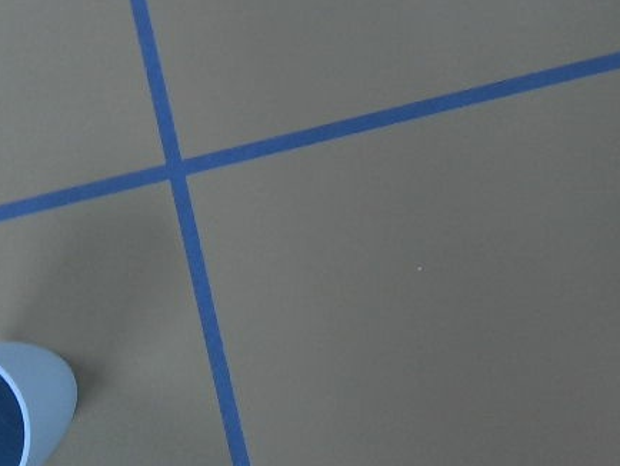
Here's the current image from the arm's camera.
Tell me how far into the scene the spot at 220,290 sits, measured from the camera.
roughly 39.7 cm
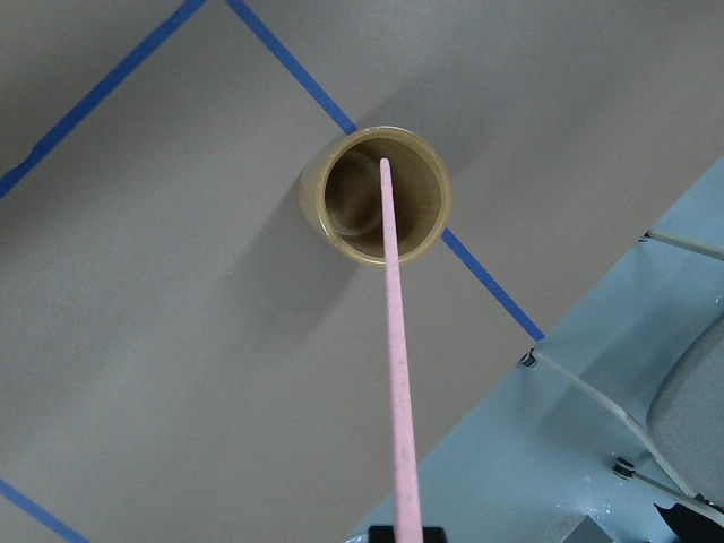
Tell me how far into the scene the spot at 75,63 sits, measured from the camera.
roughly 40.5 cm
